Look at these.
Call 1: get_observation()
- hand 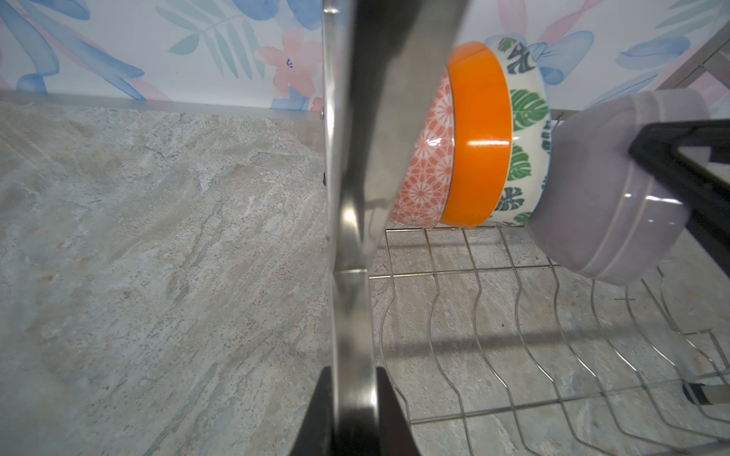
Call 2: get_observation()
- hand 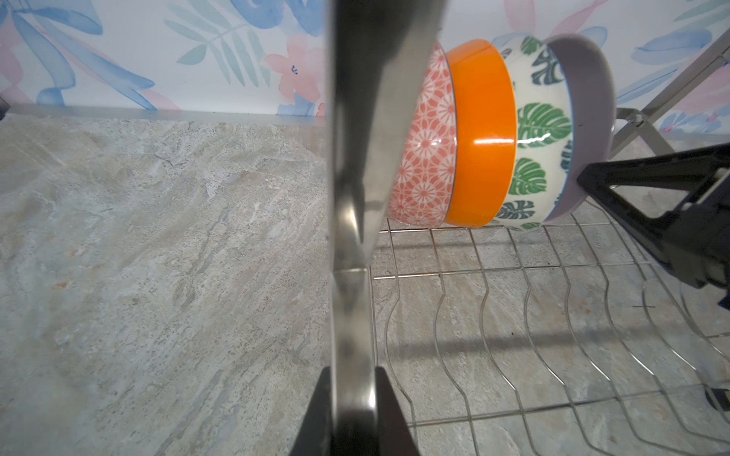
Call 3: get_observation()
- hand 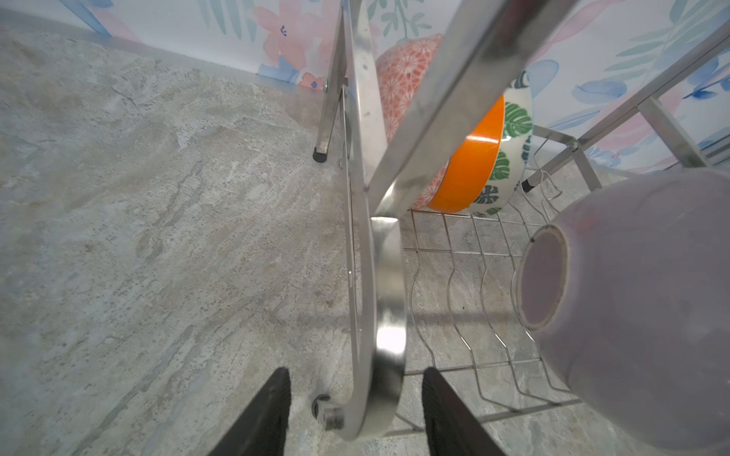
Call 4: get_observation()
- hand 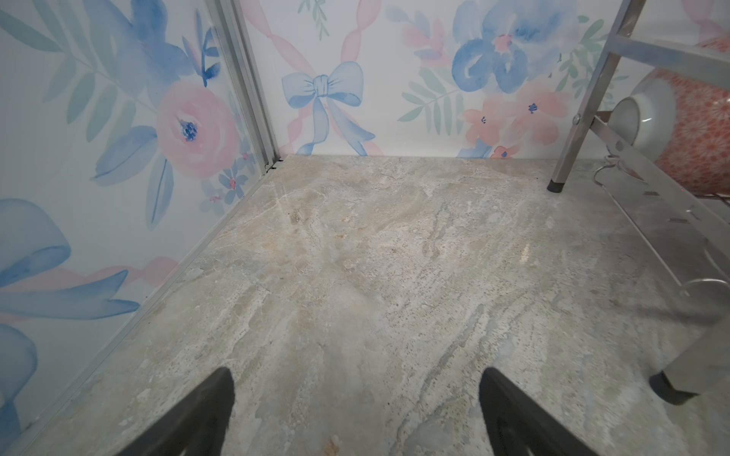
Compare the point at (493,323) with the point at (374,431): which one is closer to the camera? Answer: point at (374,431)
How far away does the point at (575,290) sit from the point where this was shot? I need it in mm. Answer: 220
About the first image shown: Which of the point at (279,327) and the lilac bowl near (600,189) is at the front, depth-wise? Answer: lilac bowl near (600,189)
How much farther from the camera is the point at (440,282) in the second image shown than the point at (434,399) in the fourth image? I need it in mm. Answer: 76
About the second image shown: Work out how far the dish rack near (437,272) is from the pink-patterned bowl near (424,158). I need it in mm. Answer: 137
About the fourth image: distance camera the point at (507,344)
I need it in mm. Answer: 192
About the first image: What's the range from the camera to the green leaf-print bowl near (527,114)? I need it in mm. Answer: 134
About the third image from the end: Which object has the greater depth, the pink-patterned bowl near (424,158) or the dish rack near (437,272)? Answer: dish rack
